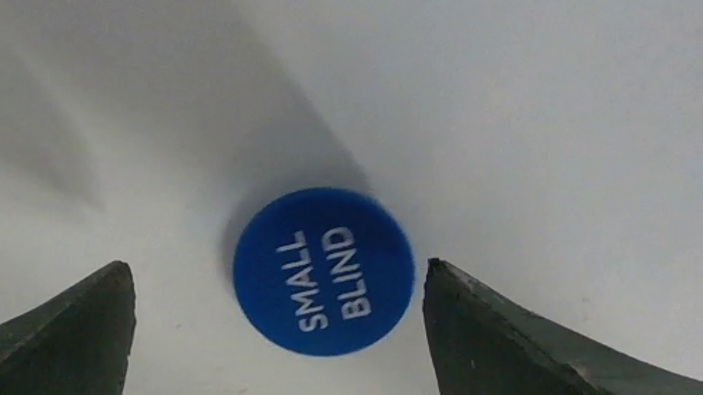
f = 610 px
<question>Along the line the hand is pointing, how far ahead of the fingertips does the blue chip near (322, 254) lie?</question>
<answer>1.0cm ahead.</answer>
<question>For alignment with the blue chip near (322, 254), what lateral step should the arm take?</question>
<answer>1.2cm right.</answer>
